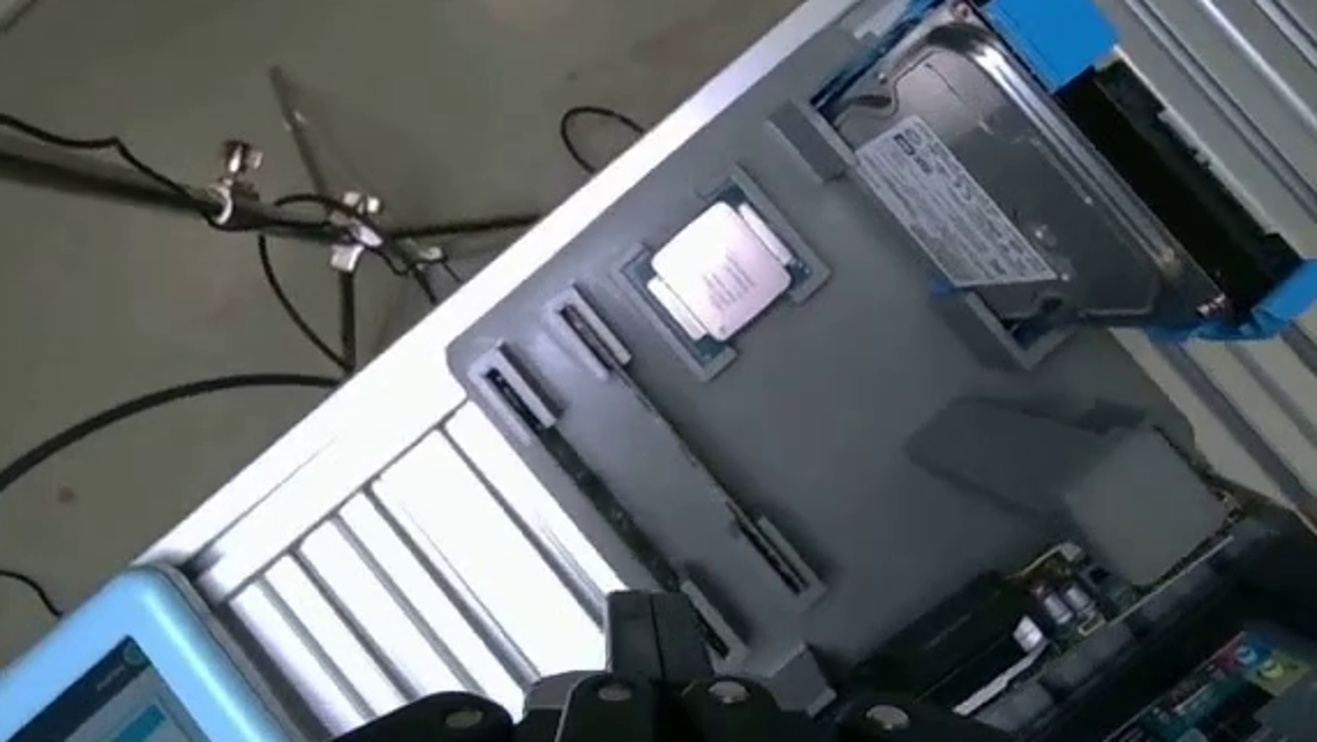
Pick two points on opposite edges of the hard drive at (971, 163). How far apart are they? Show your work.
Real size ~ 9.8 cm
Opposite edges: (880, 59), (1111, 324)
Size in pixels = sqrt((1111 - 880)**2 + (324 - 59)**2) = 352 px
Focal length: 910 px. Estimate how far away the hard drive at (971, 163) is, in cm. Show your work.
Depth = focal length * real size / size in pixels = 910 * 9.8 / 352 = 25.3 cm
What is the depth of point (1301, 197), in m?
0.36
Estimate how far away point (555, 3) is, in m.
1.24
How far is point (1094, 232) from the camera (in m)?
0.22
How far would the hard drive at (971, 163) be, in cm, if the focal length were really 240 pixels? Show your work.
Depth = focal length * real size / size in pixels = 240 * 9.8 / 352 = 6.7 cm
